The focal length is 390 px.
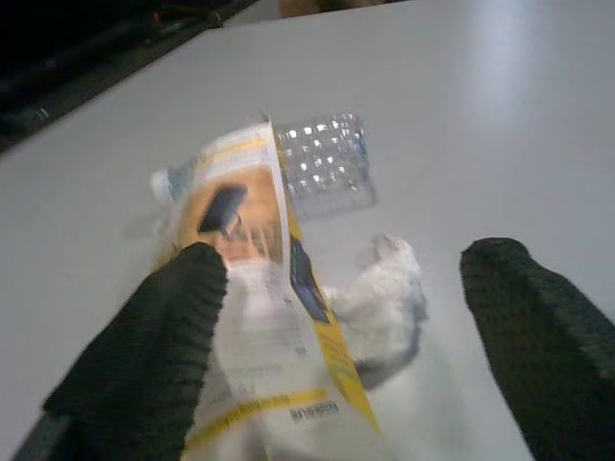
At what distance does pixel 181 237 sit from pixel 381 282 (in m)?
0.102

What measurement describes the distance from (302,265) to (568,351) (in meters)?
0.127

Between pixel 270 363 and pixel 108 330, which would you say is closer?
pixel 108 330

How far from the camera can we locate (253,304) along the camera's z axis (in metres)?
0.151

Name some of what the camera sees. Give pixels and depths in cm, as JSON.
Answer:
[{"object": "yellow-and-white carton", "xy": [259, 289], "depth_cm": 15.7}, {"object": "crumpled white tissue", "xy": [383, 299], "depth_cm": 19.5}]

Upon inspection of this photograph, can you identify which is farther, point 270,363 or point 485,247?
point 270,363

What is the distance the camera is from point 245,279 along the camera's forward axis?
159 mm

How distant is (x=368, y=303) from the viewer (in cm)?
19.5

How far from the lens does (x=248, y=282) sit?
15.8 cm

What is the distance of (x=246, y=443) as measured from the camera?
121mm

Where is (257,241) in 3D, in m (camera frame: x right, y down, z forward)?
(-0.024, 0.006, 0.173)

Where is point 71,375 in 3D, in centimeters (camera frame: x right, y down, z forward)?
(-3.7, 2.3, 6.0)

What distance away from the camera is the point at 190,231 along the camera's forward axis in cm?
18.4

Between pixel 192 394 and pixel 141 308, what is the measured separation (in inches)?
0.76

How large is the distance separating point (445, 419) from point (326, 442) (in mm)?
63

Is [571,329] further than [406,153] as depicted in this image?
No

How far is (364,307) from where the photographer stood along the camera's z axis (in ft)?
0.635

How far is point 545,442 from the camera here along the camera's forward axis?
0.067 m
